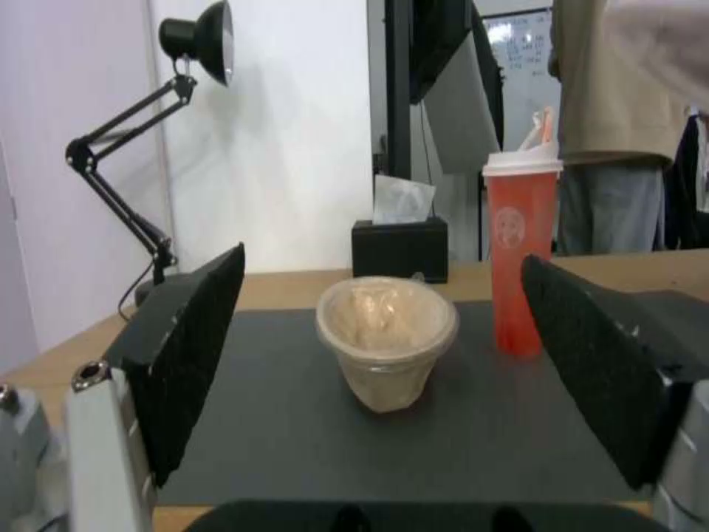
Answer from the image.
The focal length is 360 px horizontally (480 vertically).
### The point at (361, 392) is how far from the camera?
About 35.4 centimetres.

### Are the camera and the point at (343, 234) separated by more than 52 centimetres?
Yes.

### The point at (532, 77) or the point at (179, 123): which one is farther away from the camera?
The point at (532, 77).

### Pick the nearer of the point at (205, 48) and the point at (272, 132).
The point at (205, 48).

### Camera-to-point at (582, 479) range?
About 27.0 centimetres.

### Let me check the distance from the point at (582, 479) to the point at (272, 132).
About 82.1 centimetres.

